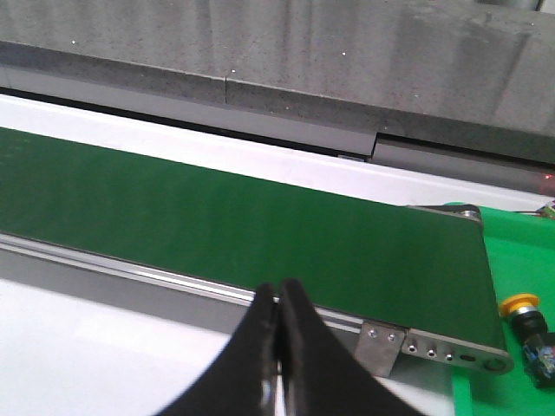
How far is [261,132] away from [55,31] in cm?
36.8

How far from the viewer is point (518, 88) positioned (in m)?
0.65

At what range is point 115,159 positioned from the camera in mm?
480

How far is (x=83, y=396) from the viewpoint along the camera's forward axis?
350mm

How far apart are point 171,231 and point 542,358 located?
346mm

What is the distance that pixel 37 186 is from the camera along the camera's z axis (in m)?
0.43

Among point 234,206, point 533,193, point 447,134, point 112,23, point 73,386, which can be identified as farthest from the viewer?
point 112,23

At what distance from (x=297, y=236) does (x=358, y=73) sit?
1.147 ft

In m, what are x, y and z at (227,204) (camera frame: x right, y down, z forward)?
(-0.048, 0.006, 0.436)

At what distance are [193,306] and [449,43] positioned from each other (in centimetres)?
66.8

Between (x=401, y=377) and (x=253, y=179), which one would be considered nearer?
(x=401, y=377)

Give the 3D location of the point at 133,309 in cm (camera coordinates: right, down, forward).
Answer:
(-13.6, 10.9, 41.7)

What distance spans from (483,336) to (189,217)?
274mm

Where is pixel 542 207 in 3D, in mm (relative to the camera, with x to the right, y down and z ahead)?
(358, 13, 577)

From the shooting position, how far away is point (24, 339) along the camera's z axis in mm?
383

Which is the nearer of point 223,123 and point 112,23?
point 223,123

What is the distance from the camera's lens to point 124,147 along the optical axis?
0.62 meters

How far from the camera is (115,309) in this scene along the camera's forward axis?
0.41 meters

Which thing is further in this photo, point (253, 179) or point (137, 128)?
point (137, 128)

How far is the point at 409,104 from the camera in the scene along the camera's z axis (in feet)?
1.92

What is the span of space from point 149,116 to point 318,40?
0.32 metres

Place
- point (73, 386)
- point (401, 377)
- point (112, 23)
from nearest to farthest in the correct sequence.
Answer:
point (73, 386), point (401, 377), point (112, 23)

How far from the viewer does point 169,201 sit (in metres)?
0.43
